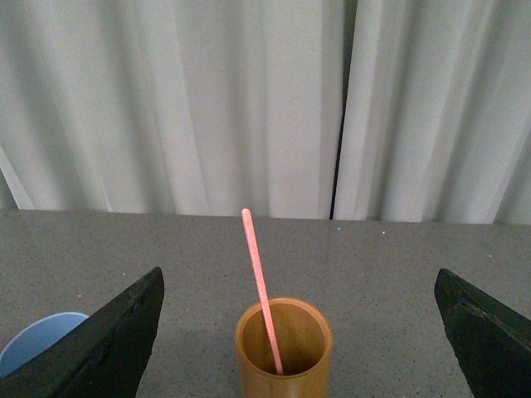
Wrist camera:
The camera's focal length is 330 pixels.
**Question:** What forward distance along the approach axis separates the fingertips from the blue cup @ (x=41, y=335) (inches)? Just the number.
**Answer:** 5.0

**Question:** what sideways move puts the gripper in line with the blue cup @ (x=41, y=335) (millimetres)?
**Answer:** 219 left

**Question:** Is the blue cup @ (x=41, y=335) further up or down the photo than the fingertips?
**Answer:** down

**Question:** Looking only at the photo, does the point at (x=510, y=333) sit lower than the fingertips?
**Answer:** yes

